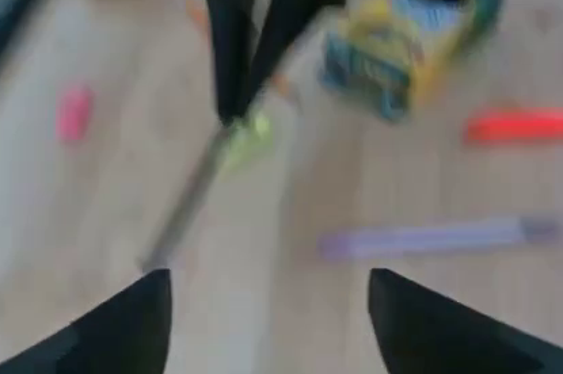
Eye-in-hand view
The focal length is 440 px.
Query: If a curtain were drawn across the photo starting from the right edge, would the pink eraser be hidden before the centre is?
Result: No
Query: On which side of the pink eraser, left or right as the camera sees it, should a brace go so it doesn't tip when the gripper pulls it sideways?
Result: Right
